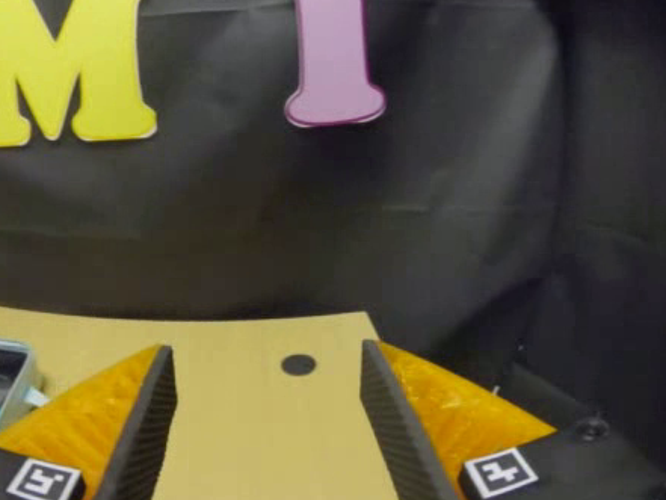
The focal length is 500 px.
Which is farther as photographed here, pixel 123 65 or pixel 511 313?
pixel 511 313

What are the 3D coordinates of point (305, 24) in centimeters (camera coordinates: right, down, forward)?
(-3.1, -37.5, 66.3)

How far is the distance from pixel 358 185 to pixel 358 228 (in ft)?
0.27

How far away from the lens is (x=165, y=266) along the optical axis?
795mm

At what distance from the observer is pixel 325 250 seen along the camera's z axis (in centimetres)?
81.9

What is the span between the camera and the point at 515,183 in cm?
82.1

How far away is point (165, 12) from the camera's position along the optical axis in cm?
63.4

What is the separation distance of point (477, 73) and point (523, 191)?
0.25 meters

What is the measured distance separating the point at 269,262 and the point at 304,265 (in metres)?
0.06

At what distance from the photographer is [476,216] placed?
0.83m

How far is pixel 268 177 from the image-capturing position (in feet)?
2.47

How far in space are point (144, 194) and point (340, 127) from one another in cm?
33.2

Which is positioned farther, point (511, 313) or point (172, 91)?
point (511, 313)

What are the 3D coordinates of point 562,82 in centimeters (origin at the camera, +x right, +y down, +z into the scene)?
(42.3, -31.9, 77.4)

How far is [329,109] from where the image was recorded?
0.72 meters

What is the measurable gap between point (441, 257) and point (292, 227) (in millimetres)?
269

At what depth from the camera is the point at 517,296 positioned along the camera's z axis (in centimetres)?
93.0

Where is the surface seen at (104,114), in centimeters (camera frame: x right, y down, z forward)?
(-34.9, -23.5, 68.0)

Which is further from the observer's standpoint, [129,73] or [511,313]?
[511,313]

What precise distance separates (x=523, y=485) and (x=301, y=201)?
0.72 meters

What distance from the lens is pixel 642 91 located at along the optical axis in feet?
2.12
